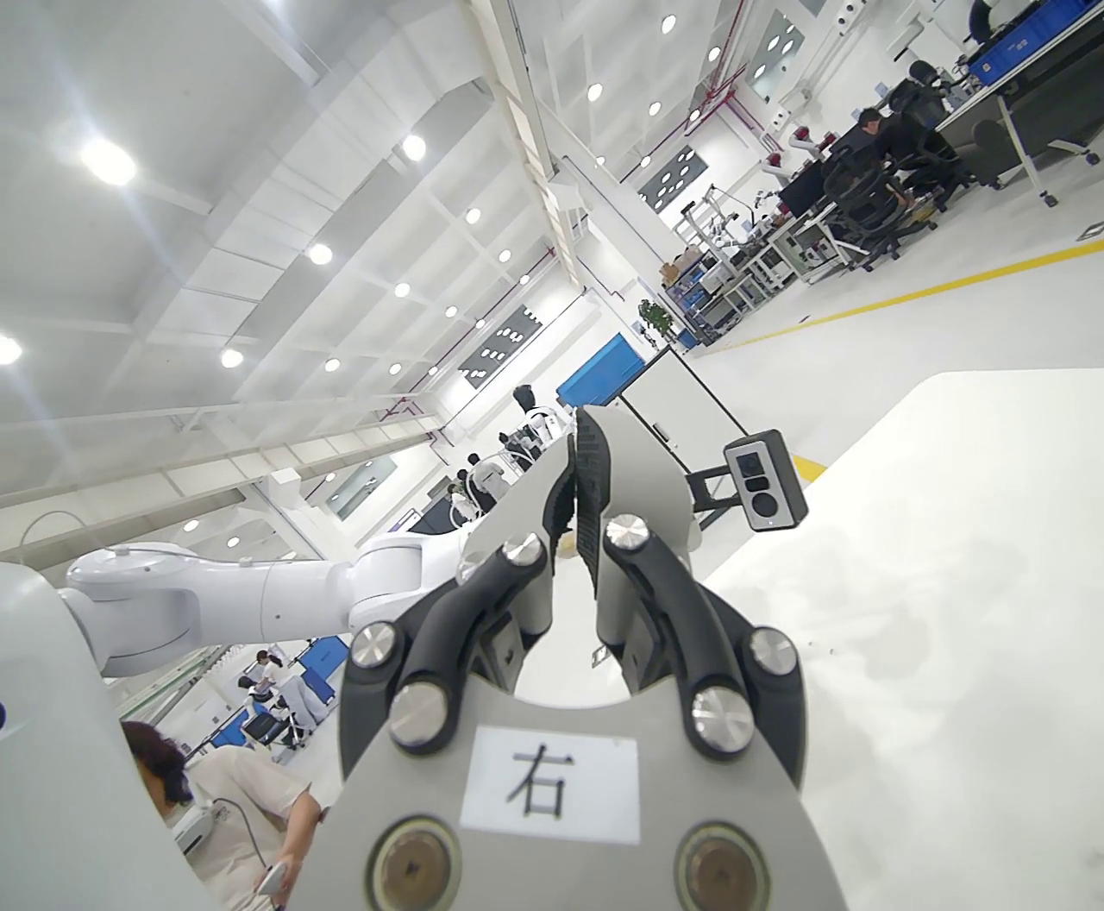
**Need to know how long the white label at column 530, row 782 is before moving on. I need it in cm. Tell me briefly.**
around 2.1 cm

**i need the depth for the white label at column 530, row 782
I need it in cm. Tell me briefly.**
Its depth is about 4.9 cm.

